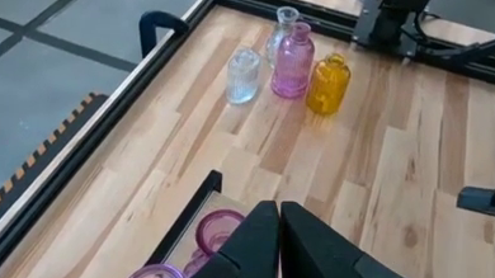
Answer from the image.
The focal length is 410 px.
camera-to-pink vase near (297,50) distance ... 66 cm
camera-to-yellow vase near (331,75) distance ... 66 cm
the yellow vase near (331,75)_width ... 6 cm
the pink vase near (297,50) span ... 13 cm
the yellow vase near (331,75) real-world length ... 10 cm
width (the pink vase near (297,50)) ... 6 cm
